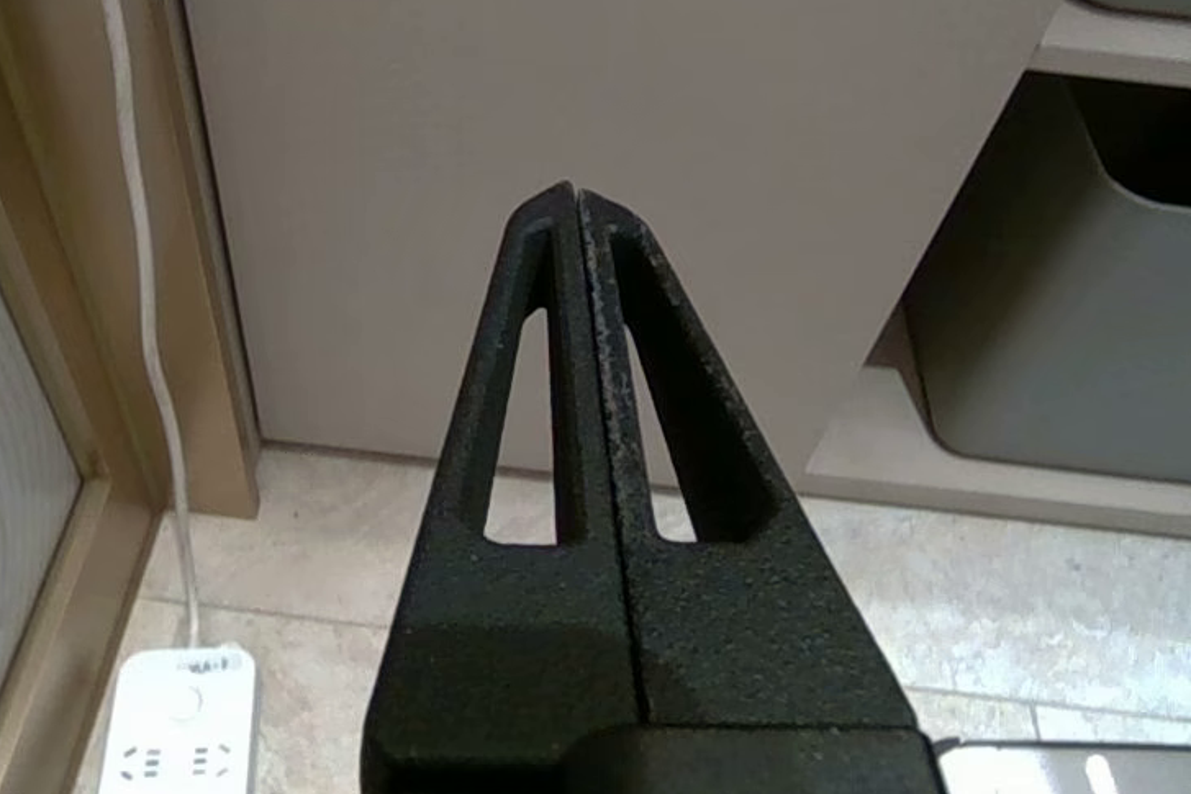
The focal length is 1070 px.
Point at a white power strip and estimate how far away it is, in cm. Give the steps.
Pixel: (181, 739)
Edges: (108, 728), (253, 734)
Apparent size = sqrt((253 - 108)**2 + (734 - 728)**2) = 145 px
Real size ~ 9.4 cm
Distance = focal length * real size / apparent size = 1070 * 9.4 / 145 = 69.4 cm
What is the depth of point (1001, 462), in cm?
84.1
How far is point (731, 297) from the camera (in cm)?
66.7
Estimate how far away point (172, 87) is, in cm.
55.6
